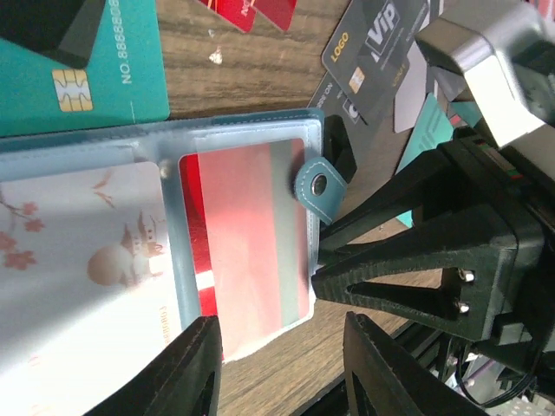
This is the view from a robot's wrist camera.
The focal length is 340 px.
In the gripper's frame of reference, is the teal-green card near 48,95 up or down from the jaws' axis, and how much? Up 62 mm
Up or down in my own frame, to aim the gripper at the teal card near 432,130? Up
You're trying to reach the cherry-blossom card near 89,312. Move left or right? Left
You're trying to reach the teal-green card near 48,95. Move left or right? Left
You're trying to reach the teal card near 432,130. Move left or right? Right
